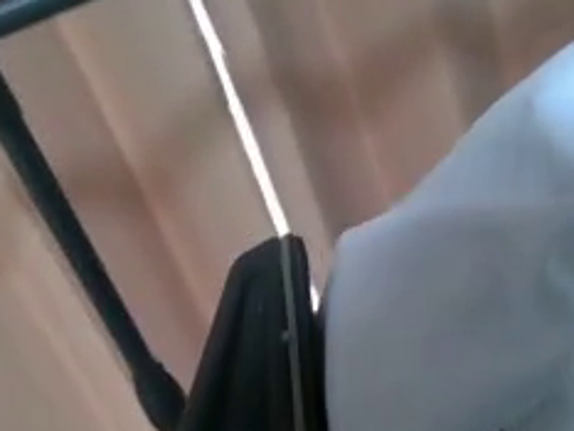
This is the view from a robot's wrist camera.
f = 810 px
**How much distance separates the camera from the spot at [449, 87]?**
Somewhere near 794 mm.

**does the spot at [107, 119] exceed 400 mm in distance from the camera
Yes or no?**
Yes.

**Estimate the true distance between the spot at [449, 87] and the spot at [227, 126].**
Around 216 mm, point to point.

**What depth does the camera see the spot at [427, 18] at?**
It's roughly 757 mm from the lens.

**Find the depth of the spot at [38, 99].**
Approximately 723 mm.

